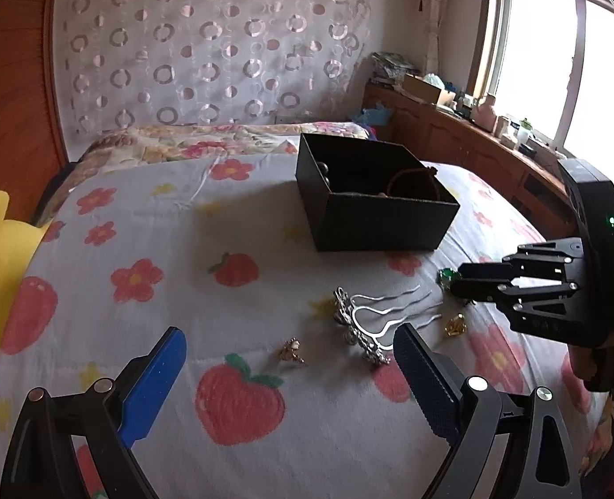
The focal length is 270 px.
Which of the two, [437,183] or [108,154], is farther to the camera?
[108,154]

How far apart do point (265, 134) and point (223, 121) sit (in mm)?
895

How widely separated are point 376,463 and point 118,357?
16.3 cm

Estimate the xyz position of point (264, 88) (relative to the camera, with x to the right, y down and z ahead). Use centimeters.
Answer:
(-30.3, -120.6, 175.7)

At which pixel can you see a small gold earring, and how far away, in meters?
(291, 350), 0.152 meters

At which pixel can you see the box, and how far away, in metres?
[374,217], 0.207 metres

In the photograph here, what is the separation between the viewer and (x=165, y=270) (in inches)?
7.35

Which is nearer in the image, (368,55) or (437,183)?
(437,183)

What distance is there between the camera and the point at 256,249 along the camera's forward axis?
0.22 metres

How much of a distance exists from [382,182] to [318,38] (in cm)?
195.0

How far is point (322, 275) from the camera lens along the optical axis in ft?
0.68

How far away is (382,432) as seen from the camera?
4.84 inches

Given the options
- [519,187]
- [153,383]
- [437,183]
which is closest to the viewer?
[153,383]

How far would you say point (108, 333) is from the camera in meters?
0.14

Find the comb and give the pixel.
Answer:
(361, 323)

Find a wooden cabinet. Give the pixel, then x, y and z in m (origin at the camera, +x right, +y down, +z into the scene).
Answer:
[459, 146], at (0.903, -0.600, 1.337)

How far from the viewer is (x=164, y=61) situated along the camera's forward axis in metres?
1.34

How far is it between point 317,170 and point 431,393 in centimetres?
17.9

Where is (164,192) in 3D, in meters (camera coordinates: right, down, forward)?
(-0.155, -0.064, 0.264)

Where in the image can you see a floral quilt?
(211, 138)

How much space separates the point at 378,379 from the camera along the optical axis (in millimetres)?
148

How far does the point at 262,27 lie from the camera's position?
141.5 centimetres
